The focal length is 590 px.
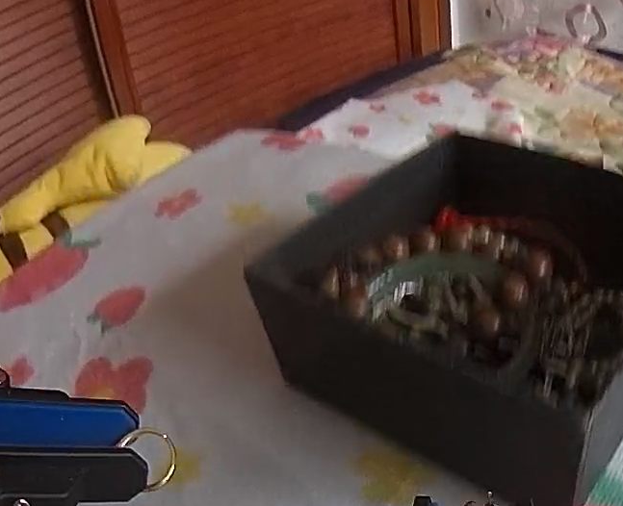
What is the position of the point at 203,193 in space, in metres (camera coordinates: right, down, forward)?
(-0.075, -0.042, 0.404)

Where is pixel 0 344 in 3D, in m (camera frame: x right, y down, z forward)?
(-0.190, 0.043, 0.320)

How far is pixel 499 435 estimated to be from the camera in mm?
149

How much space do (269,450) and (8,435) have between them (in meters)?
0.096

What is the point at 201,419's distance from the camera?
0.232 metres

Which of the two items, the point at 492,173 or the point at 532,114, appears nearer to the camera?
the point at 492,173

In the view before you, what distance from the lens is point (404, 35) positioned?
1342mm

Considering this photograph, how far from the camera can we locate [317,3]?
3.723 ft

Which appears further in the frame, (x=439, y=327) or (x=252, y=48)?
(x=252, y=48)

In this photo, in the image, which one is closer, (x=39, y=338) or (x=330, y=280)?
(x=330, y=280)

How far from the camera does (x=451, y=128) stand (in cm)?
98.4

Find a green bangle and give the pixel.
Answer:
(466,290)

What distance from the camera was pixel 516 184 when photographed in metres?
0.255

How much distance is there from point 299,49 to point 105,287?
2.993 feet

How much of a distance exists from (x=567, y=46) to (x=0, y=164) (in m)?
1.237

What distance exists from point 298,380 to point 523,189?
129 millimetres

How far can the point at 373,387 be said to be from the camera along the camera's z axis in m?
0.184

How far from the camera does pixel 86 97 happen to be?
2.948ft
